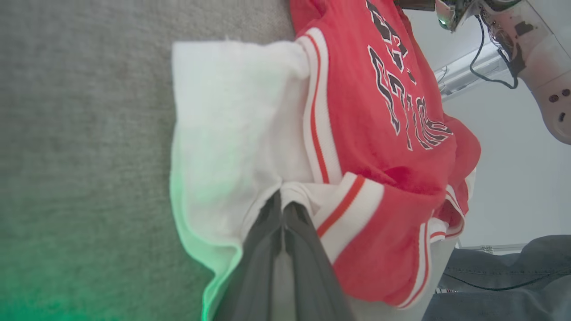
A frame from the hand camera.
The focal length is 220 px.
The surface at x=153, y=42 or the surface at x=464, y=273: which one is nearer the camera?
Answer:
the surface at x=153, y=42
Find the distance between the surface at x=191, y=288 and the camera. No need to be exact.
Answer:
approximately 68 millimeters
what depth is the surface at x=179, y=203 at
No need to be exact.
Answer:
approximately 65 millimeters
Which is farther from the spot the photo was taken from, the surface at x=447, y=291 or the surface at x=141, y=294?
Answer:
the surface at x=447, y=291
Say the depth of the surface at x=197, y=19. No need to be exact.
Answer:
approximately 82 millimeters
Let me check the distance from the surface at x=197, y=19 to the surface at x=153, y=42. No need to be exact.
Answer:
approximately 21 millimeters
